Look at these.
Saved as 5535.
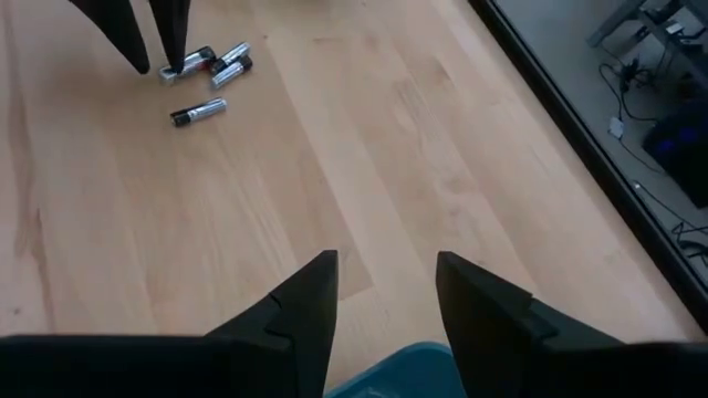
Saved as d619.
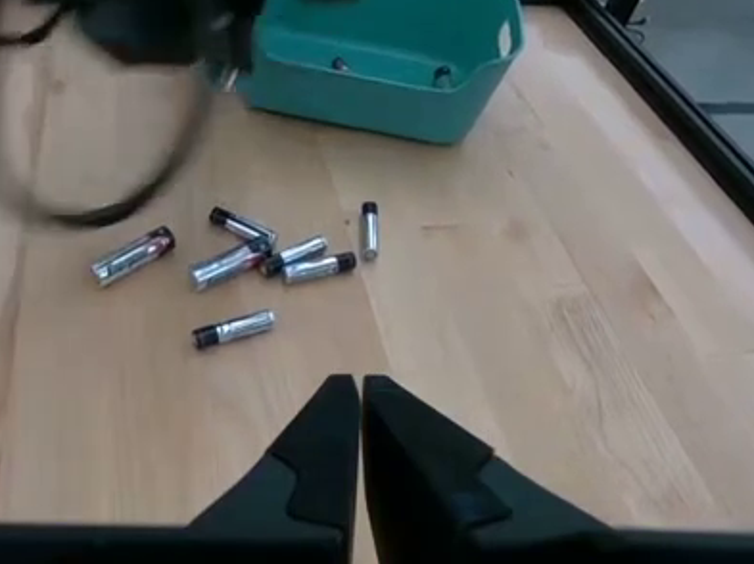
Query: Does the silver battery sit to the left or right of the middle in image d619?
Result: Left
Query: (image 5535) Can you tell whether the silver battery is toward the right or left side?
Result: Left
